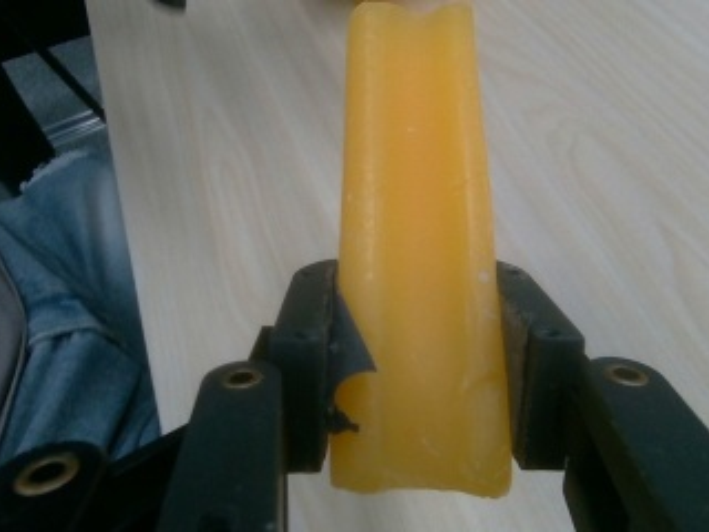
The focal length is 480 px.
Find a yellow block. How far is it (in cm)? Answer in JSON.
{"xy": [417, 278], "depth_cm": 8.7}
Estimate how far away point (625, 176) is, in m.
0.255
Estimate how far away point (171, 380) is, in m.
0.227
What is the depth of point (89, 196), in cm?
32.9
